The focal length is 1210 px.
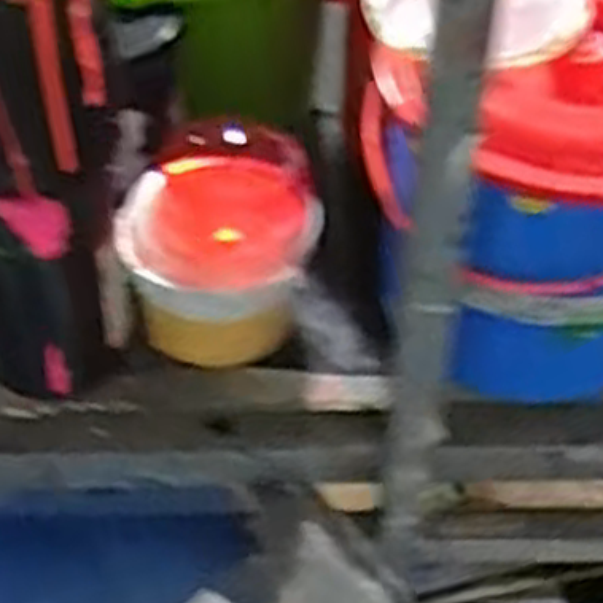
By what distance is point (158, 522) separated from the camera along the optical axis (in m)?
0.85

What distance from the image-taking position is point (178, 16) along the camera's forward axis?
86.3 centimetres

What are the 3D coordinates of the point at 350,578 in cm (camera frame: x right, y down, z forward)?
(3.2, 18.2, 79.0)

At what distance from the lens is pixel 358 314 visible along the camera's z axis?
86.5 centimetres

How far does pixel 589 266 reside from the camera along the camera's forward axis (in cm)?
69.6

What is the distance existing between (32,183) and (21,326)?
151mm

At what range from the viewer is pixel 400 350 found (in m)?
0.74

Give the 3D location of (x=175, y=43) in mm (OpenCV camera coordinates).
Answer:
(-91, -186, 881)

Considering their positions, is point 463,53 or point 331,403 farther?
point 331,403

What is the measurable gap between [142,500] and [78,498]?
4.5cm

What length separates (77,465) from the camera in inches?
32.67

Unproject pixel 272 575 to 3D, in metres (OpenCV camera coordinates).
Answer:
(-0.019, 0.182, 0.796)

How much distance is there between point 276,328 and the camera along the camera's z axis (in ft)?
2.72

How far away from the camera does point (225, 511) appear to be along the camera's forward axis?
2.817 ft

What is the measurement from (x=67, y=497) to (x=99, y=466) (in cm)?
3.5

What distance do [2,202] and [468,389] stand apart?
1.028ft

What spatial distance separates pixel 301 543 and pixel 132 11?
1.255 ft

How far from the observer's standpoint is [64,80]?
0.68 m

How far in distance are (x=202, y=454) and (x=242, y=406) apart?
0.04m
